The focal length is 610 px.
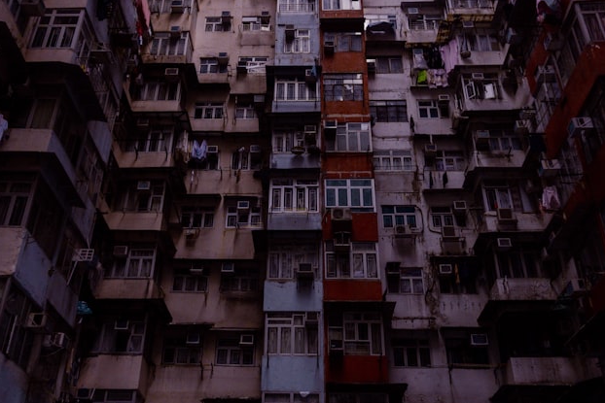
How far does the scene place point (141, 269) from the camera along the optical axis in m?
23.8

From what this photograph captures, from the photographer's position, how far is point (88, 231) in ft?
69.2

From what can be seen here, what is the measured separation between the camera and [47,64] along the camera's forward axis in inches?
729

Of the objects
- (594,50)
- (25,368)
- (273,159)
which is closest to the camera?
(25,368)

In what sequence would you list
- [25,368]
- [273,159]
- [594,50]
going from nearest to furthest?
[25,368] → [594,50] → [273,159]

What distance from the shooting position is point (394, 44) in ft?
99.6

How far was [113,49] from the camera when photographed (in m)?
23.8

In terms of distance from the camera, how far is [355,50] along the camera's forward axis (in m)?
28.1

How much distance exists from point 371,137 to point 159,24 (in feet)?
38.7

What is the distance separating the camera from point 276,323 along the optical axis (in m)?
22.4

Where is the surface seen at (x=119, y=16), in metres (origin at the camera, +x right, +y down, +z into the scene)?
(-7.35, -7.40, 24.03)

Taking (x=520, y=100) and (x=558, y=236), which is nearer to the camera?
(x=558, y=236)

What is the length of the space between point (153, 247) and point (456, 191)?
12.8 m

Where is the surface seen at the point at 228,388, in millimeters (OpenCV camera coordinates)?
(-2722, 6810, 22565)

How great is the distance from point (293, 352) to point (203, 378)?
11.9 feet

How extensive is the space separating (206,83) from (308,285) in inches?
453

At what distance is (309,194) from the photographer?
24.6m

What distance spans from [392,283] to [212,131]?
34.2ft

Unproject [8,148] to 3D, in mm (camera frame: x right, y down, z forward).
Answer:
(-8432, -1532, 17218)

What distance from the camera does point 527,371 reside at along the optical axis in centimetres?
2146

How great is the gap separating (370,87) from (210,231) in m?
10.5

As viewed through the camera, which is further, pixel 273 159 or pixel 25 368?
pixel 273 159

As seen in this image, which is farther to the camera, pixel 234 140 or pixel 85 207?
pixel 234 140
